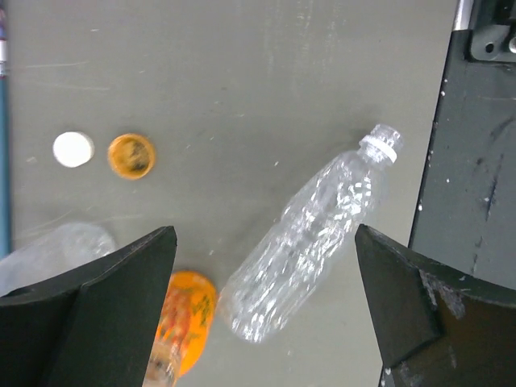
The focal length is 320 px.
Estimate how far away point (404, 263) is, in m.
0.10
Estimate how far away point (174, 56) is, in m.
0.27
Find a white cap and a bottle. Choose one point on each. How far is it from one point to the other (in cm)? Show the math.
White cap: at (72, 148), depth ≈ 29.3 cm
Bottle: at (287, 265), depth ≈ 31.5 cm
Offset across the image ≈ 23.2 cm
Depth offset = 31.5 - 29.3 = 2.2 cm
Straight-line distance = √(offset across the image² + depth offset²) = √(23.2² + 2.2²) = 23.3 cm
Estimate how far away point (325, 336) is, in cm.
33.5
